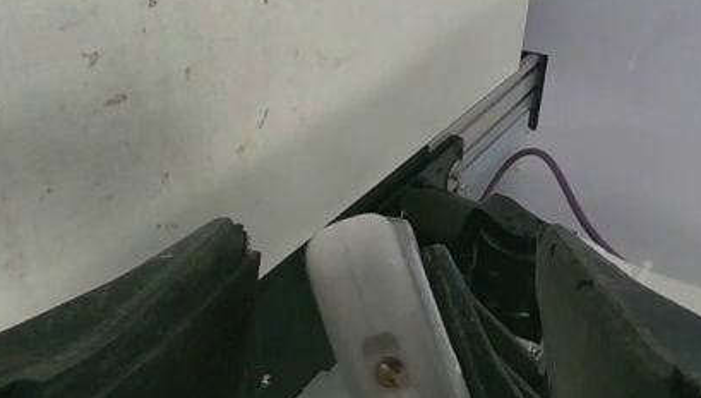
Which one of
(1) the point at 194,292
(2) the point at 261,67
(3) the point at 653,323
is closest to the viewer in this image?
(3) the point at 653,323

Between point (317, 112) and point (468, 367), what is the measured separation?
0.850ft

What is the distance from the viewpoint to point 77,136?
316 mm

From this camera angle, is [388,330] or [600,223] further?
[600,223]

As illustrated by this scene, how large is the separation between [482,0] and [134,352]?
1.921 feet

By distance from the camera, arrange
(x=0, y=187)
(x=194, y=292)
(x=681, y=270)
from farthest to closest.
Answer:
(x=681, y=270), (x=0, y=187), (x=194, y=292)

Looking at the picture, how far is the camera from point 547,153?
86.8 centimetres

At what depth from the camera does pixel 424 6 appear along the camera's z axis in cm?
54.0

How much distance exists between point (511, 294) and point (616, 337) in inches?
17.96

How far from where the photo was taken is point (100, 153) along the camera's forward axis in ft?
1.078

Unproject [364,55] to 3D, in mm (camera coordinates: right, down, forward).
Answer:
(10, -95, 489)

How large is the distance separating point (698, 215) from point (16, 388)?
0.833 meters

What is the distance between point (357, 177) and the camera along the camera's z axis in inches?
21.15

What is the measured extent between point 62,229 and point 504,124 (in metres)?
0.546

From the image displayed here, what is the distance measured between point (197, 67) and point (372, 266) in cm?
25.7

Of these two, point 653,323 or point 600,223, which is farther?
point 600,223

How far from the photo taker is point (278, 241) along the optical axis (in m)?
0.475

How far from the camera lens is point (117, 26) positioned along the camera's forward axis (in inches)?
12.30

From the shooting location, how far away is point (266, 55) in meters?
0.402

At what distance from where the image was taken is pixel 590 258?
0.115 m

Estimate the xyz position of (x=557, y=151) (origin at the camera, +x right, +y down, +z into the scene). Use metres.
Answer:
(0.246, -0.056, 0.859)

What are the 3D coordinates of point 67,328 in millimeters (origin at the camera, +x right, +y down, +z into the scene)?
(-34, 15, 93)

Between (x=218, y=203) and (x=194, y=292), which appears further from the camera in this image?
(x=218, y=203)
